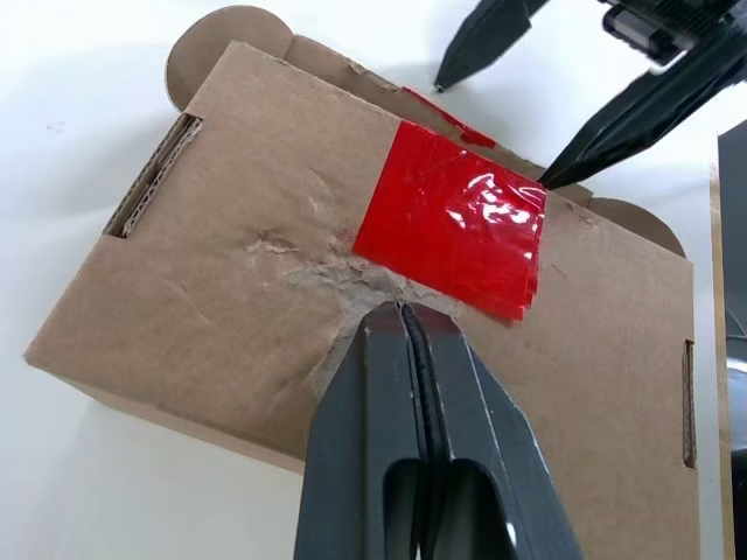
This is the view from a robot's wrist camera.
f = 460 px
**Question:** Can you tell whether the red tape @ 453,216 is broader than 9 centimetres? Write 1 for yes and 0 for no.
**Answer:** 0

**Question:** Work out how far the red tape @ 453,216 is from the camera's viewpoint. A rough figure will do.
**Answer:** About 12 centimetres.

